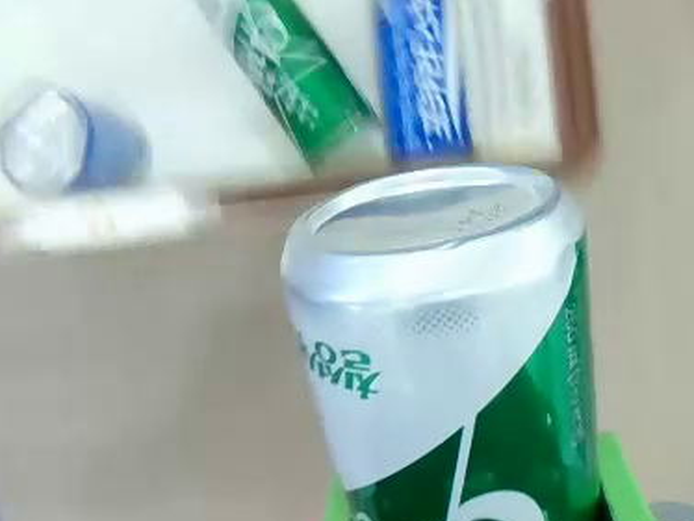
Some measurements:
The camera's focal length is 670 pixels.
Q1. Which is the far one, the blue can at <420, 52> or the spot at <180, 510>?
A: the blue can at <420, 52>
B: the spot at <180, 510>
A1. B

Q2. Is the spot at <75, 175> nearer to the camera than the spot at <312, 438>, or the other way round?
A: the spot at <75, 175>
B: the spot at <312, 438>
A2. A

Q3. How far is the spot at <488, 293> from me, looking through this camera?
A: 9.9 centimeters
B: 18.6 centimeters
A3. A

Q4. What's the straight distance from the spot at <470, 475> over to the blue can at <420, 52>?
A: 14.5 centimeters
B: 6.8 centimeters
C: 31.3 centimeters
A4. C

